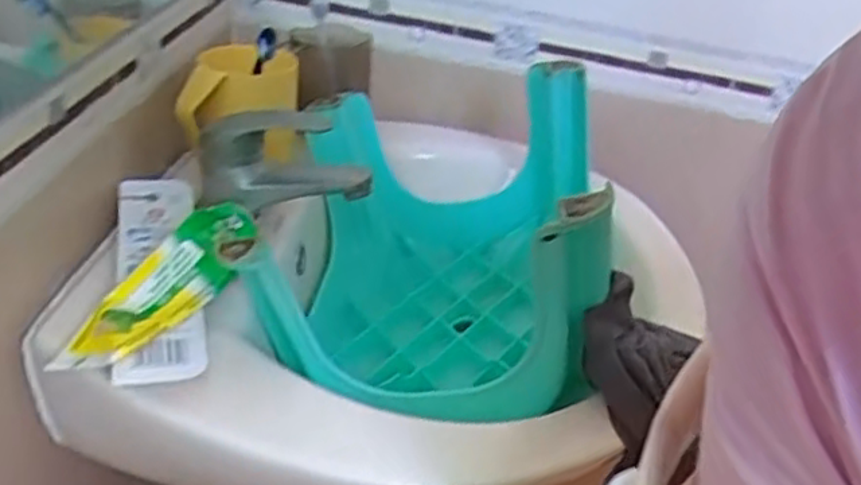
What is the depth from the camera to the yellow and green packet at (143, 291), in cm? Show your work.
Edge pixels: (65, 370), (235, 203)
Actual size parallel to the image plane ≈ 16.2 cm
Size in pixels = √((235 − 65)² + (370 − 203)²) = 238 px
Focal length ≈ 800 px
Depth = focal length × actual size / size in pixels = 800 × 16.2 / 238 = 54.5 cm
